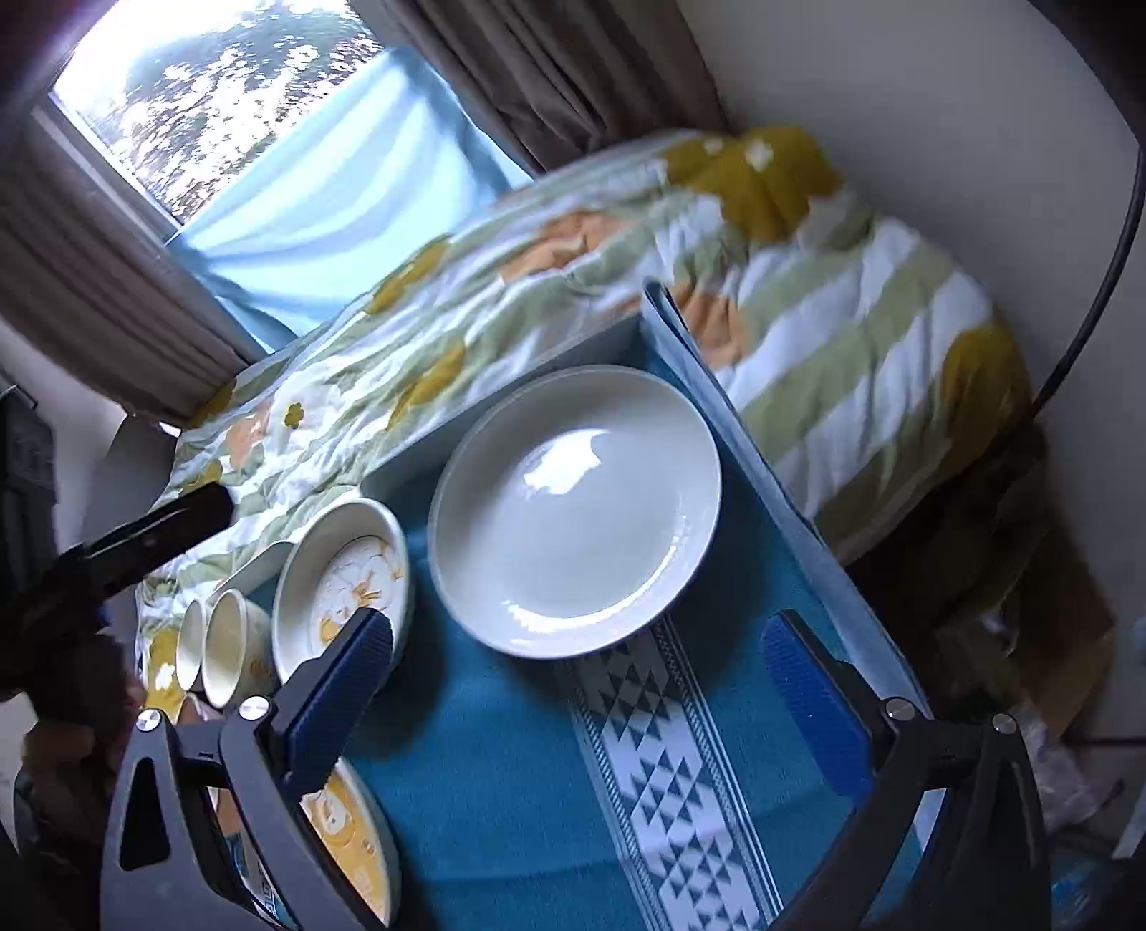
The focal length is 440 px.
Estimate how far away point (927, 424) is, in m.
0.375
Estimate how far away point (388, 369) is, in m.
0.796
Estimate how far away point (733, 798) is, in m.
0.162
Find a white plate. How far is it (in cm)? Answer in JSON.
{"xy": [574, 508], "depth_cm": 27.0}
